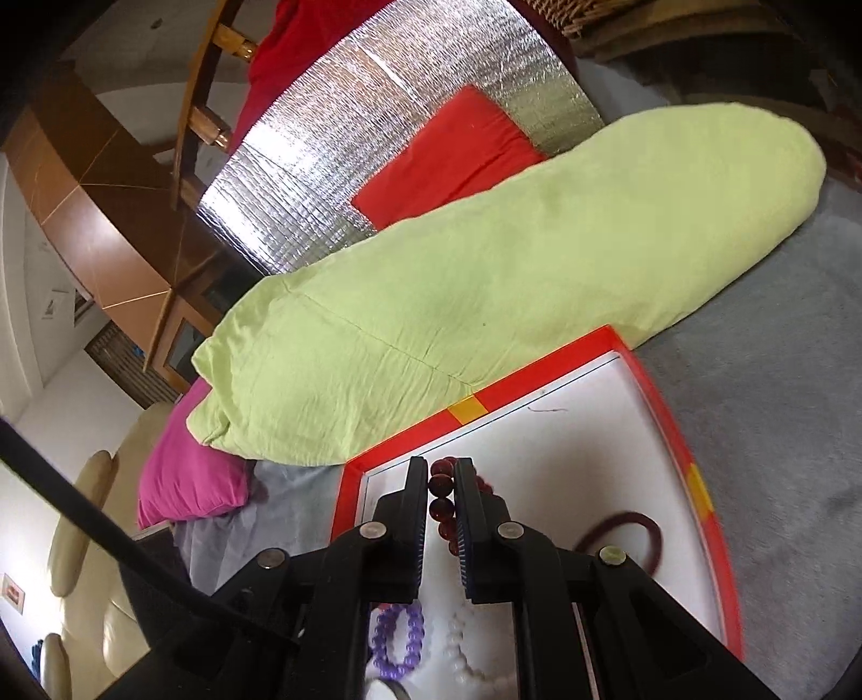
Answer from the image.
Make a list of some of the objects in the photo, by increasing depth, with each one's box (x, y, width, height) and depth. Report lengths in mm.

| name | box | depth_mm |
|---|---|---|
| dark brown hair tie | [573, 511, 90, 66] | 146 |
| light green bolster pillow | [187, 104, 638, 361] | 173 |
| red and white box | [332, 326, 410, 374] | 193 |
| magenta pillow | [137, 379, 112, 150] | 472 |
| red cushion | [352, 86, 194, 144] | 548 |

